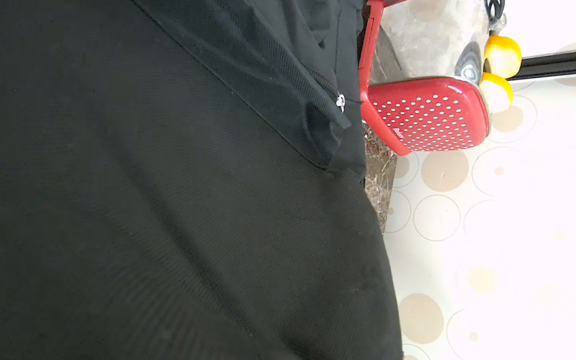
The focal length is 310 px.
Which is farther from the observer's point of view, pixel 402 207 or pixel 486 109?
pixel 402 207

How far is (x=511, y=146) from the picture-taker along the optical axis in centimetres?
68.0

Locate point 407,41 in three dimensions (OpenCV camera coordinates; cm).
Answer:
(19.2, -20.4, 50.8)

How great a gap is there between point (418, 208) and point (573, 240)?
0.979 ft

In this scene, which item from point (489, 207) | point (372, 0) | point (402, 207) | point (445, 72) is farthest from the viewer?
point (402, 207)

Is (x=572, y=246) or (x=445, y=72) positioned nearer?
(x=445, y=72)

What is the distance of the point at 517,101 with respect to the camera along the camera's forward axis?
697 millimetres

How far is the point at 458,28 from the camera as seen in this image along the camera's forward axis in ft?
1.551

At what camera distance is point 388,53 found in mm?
524

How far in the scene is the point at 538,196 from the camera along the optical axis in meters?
0.626

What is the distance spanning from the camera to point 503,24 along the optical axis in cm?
49.0

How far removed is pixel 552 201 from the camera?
0.609 metres

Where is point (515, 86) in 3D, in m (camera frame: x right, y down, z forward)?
(0.519, -0.196, 0.708)

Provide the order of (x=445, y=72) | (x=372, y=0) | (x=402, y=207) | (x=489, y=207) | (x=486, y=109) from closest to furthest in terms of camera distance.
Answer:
(x=445, y=72) < (x=486, y=109) < (x=372, y=0) < (x=489, y=207) < (x=402, y=207)

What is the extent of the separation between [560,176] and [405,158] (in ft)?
1.049

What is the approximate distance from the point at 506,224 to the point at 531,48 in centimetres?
34.7

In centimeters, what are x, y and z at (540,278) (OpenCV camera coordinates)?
(50.6, 18.4, 58.5)

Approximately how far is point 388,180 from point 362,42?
302mm

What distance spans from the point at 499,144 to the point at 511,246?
0.716ft

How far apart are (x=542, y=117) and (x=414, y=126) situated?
1.079 feet

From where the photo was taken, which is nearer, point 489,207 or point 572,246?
point 572,246

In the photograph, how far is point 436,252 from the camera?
71.2cm

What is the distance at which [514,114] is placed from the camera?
694 mm
